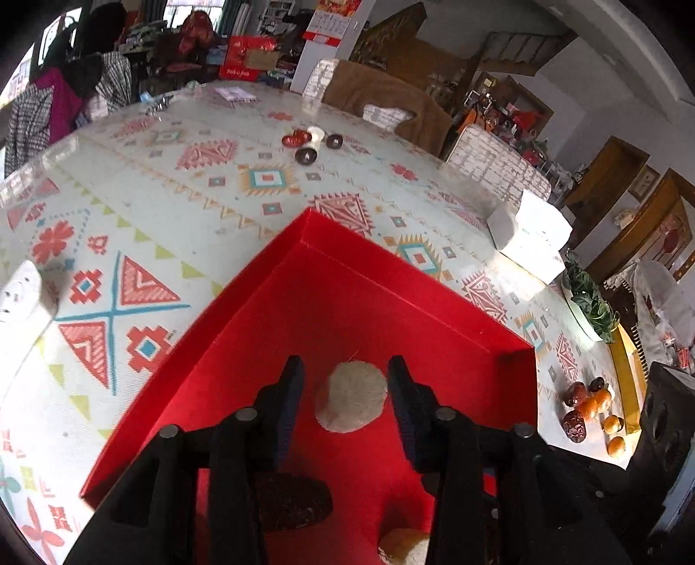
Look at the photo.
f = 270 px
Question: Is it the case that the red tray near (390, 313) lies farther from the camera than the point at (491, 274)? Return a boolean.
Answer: False

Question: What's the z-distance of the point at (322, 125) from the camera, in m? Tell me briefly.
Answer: The point at (322, 125) sits 0.429 metres from the camera.

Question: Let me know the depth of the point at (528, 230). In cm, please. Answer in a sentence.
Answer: The distance between the lens and the point at (528, 230) is 32.8 centimetres.

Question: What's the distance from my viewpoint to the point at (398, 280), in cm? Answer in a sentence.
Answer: The camera is separated from the point at (398, 280) by 20.7 centimetres.

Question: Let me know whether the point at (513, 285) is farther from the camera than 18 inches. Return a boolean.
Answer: False

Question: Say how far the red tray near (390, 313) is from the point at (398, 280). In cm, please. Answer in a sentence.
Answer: The red tray near (390, 313) and the point at (398, 280) sit about 2.6 centimetres from each other.

